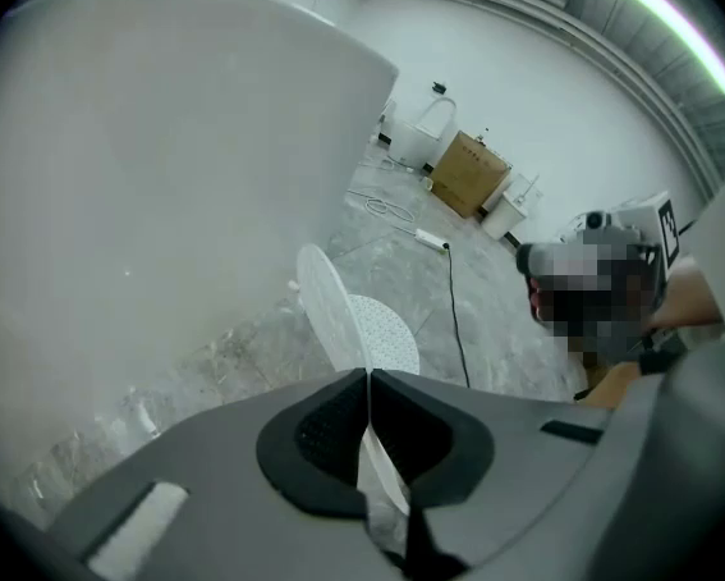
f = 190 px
pixel (296,225) camera range (inches): 13.6
more remote of pixel (344,232) and pixel (476,269): pixel (476,269)
nearest to cam (pixel (460,330)|pixel (510,129)): pixel (460,330)
pixel (454,347) vs pixel (234,210) nearer camera: pixel (234,210)
pixel (510,129) / pixel (344,232) distance (inches): 96.5
